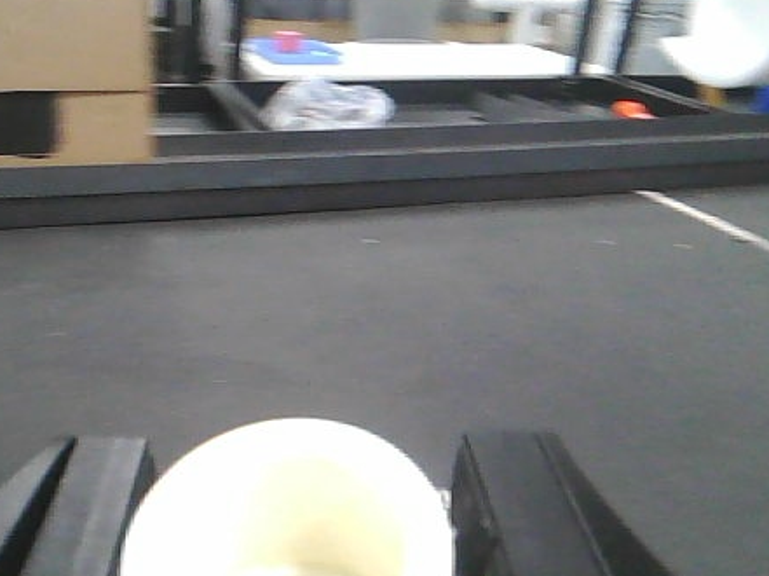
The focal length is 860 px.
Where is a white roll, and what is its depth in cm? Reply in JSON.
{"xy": [288, 526], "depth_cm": 11.2}
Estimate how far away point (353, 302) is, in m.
0.864
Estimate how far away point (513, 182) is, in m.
1.159
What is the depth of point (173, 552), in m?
0.094
